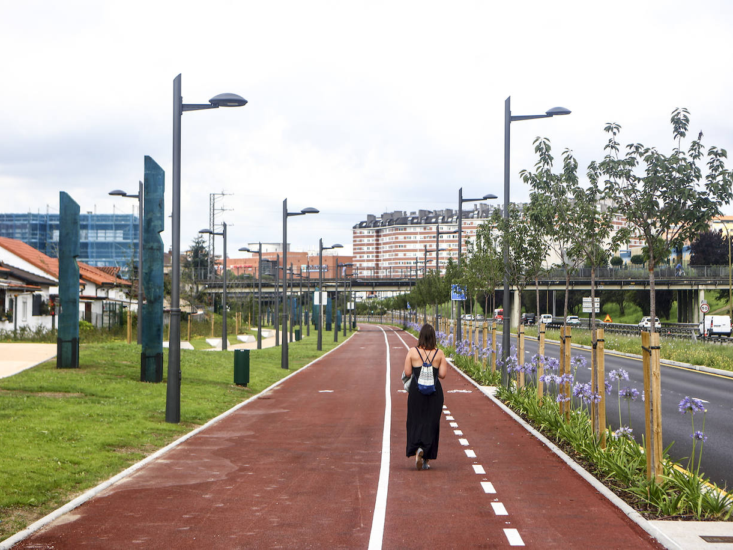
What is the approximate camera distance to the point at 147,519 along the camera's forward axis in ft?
26.7

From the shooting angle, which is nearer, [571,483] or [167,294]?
[571,483]

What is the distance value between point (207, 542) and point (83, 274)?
51.7m

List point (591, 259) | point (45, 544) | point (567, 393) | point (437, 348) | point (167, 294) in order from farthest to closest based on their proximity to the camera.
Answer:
point (167, 294), point (591, 259), point (567, 393), point (437, 348), point (45, 544)

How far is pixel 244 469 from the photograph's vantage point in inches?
432

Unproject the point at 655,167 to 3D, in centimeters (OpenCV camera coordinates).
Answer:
(625, -233, 1790)

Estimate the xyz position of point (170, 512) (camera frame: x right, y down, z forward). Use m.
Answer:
(-1.98, 2.40, 8.46)

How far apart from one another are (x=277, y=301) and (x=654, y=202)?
3167cm

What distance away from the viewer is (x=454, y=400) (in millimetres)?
20378

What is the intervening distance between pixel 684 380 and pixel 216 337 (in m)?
37.3

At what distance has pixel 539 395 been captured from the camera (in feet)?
54.0

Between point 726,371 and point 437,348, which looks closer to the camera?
point 437,348

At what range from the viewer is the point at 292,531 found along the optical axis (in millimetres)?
7604

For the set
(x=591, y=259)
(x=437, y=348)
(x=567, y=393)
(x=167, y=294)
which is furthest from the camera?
(x=167, y=294)

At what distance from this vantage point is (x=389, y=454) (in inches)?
481

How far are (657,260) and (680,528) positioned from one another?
12.6m

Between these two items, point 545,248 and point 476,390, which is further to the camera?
point 545,248

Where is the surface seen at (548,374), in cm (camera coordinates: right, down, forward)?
(336, 184, 1533)

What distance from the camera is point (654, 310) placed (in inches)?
725

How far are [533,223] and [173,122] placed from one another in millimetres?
11963

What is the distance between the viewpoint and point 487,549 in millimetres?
6963

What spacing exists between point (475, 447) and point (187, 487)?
491 cm

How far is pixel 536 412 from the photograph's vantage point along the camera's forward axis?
50.7ft
